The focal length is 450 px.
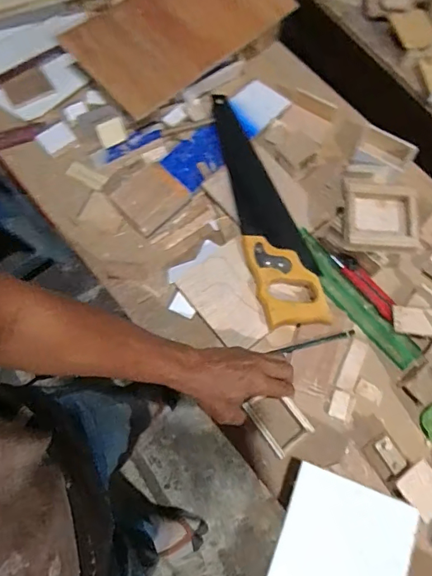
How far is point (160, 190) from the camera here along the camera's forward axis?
687 millimetres

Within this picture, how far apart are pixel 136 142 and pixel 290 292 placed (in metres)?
0.351

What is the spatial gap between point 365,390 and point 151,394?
0.807 meters

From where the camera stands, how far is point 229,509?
1305mm

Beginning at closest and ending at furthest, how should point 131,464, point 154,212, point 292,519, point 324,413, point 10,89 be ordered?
point 292,519, point 324,413, point 154,212, point 10,89, point 131,464

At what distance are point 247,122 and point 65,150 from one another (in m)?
0.300

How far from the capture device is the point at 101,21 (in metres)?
0.730

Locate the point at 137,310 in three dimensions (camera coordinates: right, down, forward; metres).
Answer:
(-0.112, 0.031, 0.676)

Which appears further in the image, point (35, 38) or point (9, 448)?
point (35, 38)

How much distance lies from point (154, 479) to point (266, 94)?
1074mm

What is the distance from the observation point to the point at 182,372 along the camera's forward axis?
0.522m

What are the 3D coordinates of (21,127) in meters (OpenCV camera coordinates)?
(-0.315, -0.265, 0.764)

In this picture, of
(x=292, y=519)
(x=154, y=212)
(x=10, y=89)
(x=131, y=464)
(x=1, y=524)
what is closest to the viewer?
(x=1, y=524)

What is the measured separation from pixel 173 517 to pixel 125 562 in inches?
26.39

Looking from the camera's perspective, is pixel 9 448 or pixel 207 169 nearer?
pixel 9 448

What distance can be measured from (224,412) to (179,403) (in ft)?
2.707

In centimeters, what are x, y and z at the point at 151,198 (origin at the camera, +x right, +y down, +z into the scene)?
(-9.4, -13.5, 68.1)

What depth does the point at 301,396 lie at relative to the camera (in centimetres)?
61.7

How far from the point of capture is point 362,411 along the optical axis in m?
0.615

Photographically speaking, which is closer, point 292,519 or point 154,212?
point 292,519

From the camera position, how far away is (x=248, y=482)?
1320 millimetres

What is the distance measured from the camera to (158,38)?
735 mm

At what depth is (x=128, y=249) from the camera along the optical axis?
69.9 cm
